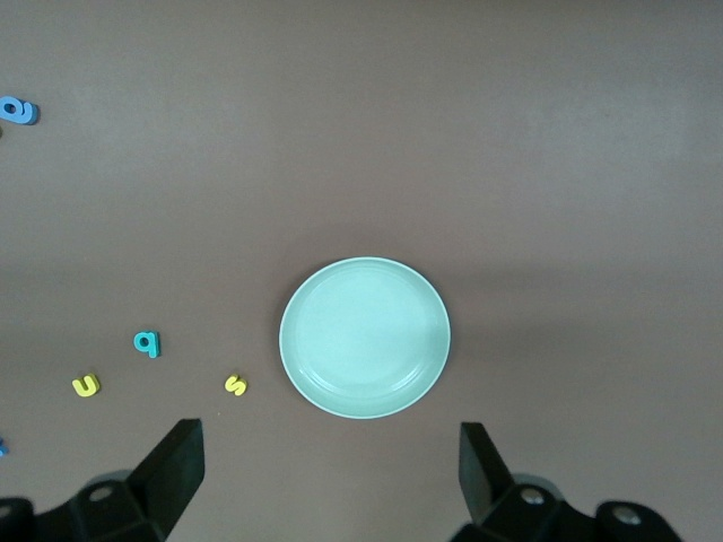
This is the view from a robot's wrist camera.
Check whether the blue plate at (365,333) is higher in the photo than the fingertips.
yes
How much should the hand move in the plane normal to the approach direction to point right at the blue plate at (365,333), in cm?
1.6 centimeters to the right / 5.6 centimeters down
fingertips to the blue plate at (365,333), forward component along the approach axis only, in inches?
around 14.2 inches
